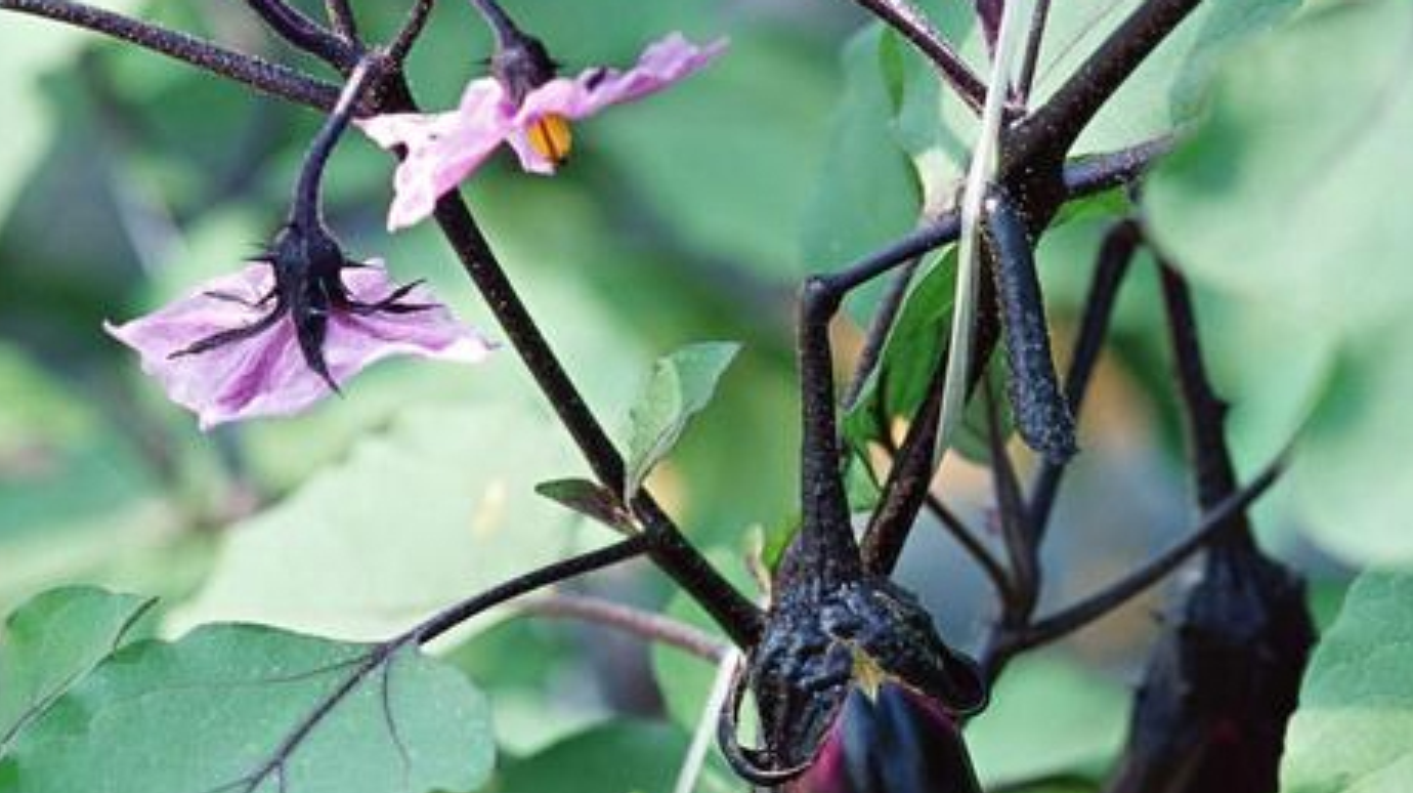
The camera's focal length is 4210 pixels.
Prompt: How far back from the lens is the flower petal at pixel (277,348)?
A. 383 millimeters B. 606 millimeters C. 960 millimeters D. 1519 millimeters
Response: B

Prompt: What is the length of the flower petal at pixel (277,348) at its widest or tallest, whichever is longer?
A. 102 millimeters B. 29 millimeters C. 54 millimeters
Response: C

